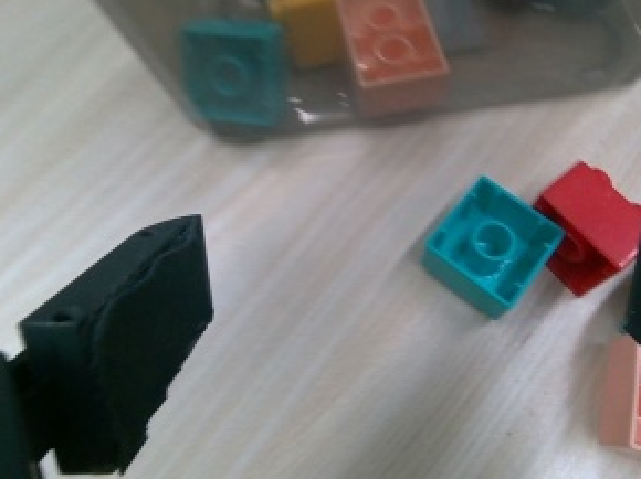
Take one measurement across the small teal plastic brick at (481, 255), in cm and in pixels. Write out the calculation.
Real span ≈ 3.6 cm
Edge pixels: (454, 292), (522, 202)
Apparent span = √((522 - 454)² + (292 - 202)²) = 113 px
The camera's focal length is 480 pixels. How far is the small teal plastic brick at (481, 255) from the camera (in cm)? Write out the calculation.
Depth = focal length × real span / apparent span = 480 × 3.6 / 113 = 15.3 cm
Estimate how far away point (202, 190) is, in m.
0.181
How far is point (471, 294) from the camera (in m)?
0.153
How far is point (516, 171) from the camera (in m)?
0.183
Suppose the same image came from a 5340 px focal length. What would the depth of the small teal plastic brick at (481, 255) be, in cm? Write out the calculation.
Depth = focal length × real span / apparent span = 5340 × 3.6 / 113 = 170.1 cm
